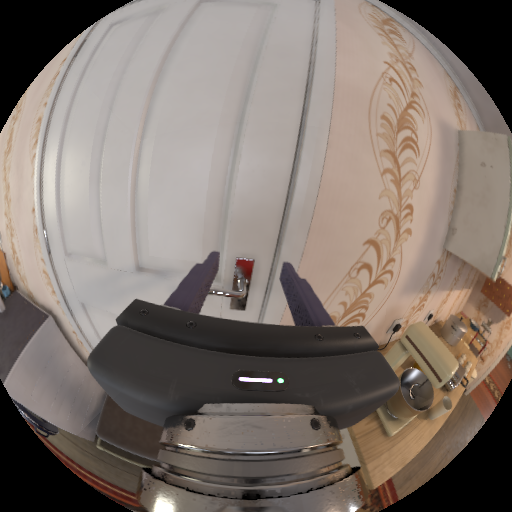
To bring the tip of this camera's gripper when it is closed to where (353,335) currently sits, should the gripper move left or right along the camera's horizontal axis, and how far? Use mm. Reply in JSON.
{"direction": "right", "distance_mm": 58}

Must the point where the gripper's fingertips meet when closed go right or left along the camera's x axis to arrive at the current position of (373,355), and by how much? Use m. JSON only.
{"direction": "right", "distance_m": 0.062}

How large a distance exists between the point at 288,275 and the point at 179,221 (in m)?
0.266

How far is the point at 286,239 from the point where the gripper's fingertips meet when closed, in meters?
0.167

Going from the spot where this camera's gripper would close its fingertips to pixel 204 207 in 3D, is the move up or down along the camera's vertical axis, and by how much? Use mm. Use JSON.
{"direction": "up", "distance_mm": 110}

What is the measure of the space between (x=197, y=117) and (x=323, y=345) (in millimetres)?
388

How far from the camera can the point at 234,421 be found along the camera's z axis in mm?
26

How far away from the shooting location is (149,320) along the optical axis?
6.1cm

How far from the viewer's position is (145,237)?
1.097 ft

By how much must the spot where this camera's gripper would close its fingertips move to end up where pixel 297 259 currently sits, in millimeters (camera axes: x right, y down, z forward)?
(99, -4, 163)

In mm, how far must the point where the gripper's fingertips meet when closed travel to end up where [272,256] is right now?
178

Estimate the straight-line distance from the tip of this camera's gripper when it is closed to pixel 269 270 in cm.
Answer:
19.1

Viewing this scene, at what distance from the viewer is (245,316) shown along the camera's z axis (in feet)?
1.463

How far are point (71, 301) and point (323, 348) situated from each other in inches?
32.98

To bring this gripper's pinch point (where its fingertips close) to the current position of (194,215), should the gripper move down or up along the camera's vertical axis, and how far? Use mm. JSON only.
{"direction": "up", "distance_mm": 95}

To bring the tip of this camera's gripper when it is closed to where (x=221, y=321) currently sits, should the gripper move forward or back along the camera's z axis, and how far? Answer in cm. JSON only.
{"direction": "back", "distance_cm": 13.5}

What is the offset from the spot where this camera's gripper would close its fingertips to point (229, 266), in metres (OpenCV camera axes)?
(-0.053, 0.011, 0.171)

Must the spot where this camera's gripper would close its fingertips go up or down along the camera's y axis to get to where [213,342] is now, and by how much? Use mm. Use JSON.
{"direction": "down", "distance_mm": 22}

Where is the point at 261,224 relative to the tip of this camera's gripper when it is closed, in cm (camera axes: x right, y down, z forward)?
(1.8, -7.7, 13.9)

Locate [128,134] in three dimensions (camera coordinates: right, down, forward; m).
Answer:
(-0.275, -0.262, 0.228)
